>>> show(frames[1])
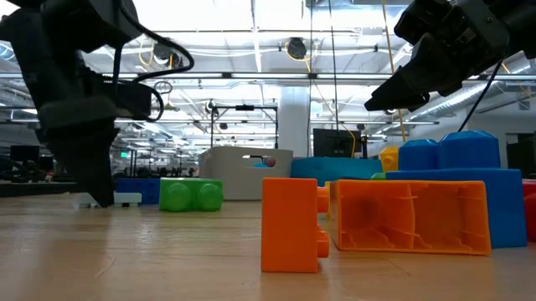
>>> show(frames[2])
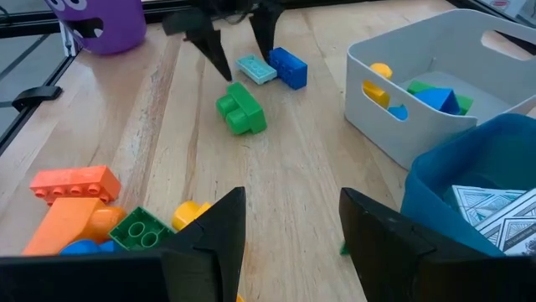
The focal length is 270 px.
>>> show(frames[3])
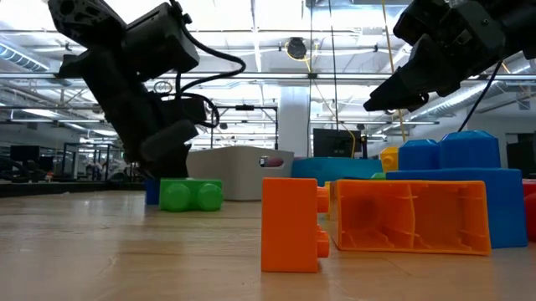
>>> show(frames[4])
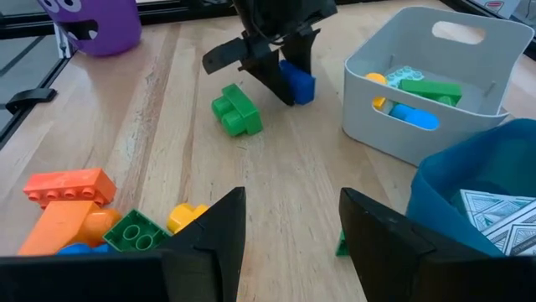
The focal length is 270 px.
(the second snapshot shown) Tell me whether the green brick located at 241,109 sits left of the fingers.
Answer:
yes
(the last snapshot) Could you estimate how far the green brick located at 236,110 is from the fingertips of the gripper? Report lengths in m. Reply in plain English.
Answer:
Measured from the fingertips, the green brick located at 236,110 is 0.210 m away.
